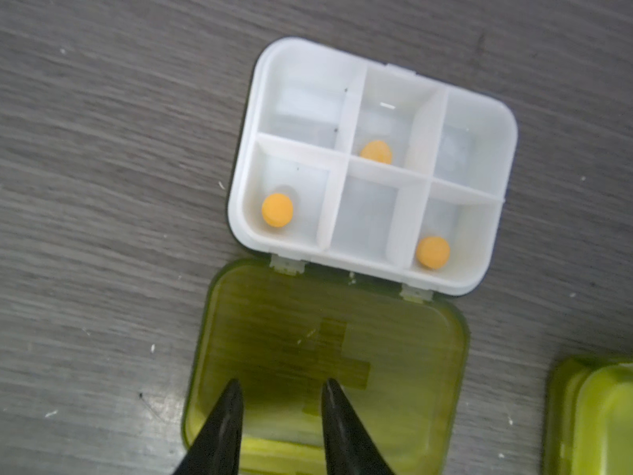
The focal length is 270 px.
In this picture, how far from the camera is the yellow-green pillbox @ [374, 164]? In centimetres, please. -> 9.4 centimetres.
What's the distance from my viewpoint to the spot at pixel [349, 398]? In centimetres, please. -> 10.7 centimetres.
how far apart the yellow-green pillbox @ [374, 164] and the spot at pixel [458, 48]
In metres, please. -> 0.062 metres.
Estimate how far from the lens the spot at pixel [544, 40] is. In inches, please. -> 4.7 inches.
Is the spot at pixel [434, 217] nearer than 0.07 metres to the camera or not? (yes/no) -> No.
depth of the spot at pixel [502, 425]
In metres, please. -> 0.121 metres.
